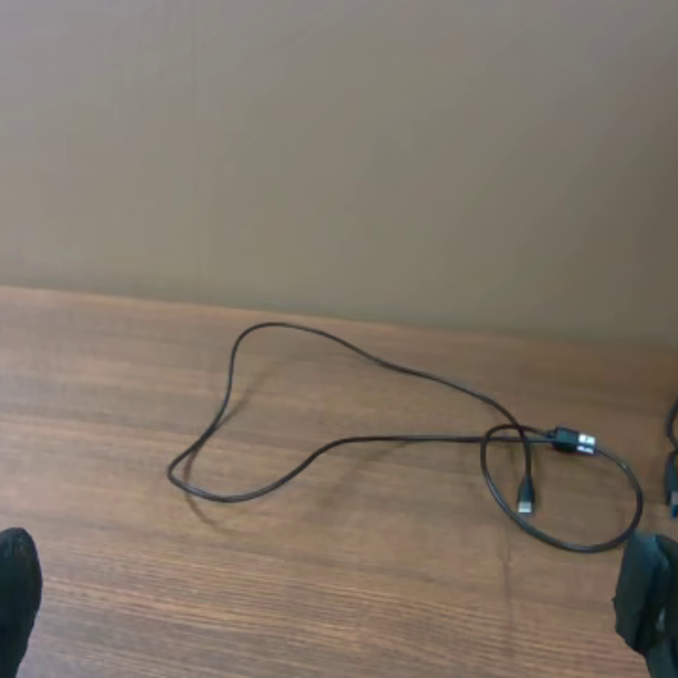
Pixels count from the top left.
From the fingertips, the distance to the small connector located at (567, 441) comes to 15.4 inches.
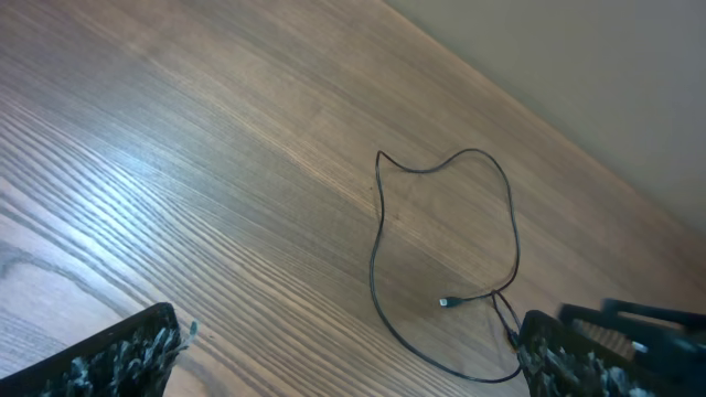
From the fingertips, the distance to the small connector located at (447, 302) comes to 15.2 inches.
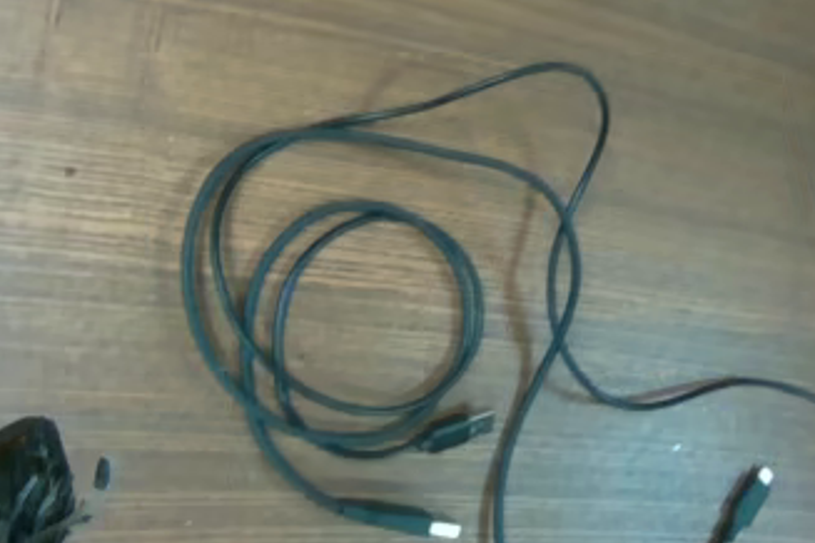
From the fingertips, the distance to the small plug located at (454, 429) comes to 9.5 inches.
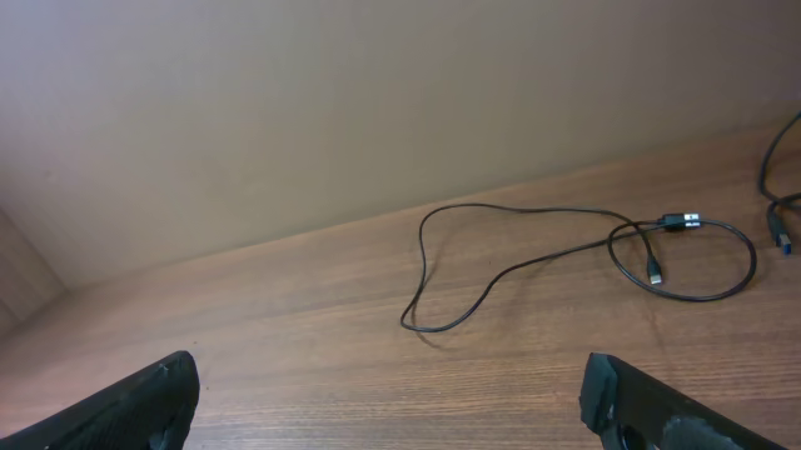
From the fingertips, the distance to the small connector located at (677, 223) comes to 15.8 inches.
